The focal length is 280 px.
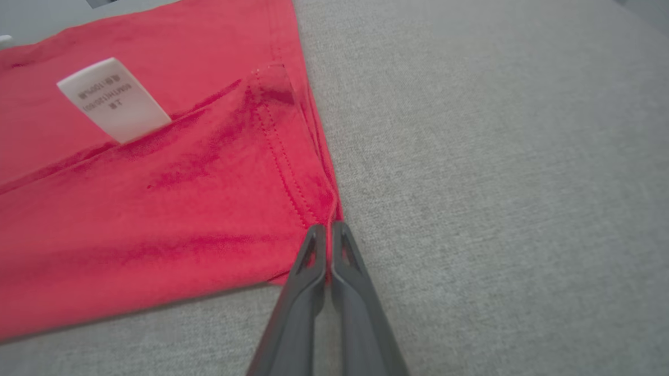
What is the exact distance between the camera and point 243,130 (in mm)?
127

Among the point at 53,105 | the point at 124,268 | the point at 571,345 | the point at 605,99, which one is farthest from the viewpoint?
the point at 53,105

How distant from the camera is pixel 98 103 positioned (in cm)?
10.5

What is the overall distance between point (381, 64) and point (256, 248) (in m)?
0.110

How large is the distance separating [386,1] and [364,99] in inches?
3.70

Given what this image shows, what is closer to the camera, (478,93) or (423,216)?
(423,216)

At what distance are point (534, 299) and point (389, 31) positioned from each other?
15.0 cm

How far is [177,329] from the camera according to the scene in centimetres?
8.9

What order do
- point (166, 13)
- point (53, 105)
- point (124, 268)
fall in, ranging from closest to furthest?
point (124, 268)
point (53, 105)
point (166, 13)

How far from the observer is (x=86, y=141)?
0.137 metres

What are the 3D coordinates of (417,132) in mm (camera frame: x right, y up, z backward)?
(35, 24, -120)

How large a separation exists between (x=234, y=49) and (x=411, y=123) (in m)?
0.114

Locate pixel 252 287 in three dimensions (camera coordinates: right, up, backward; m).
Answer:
(-0.029, -0.035, -0.095)

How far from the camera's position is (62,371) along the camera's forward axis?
8.2cm

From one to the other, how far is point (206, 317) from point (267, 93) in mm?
99

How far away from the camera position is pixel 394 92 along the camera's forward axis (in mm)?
134

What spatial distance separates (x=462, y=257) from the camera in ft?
0.300

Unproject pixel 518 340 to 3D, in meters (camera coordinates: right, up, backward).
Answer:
(0.054, -0.045, -0.079)

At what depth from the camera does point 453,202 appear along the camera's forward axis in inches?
4.00

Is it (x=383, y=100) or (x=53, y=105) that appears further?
(x=53, y=105)

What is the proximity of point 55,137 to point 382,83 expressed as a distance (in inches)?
6.84

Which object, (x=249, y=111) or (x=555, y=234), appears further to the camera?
(x=249, y=111)

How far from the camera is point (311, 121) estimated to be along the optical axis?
0.128m
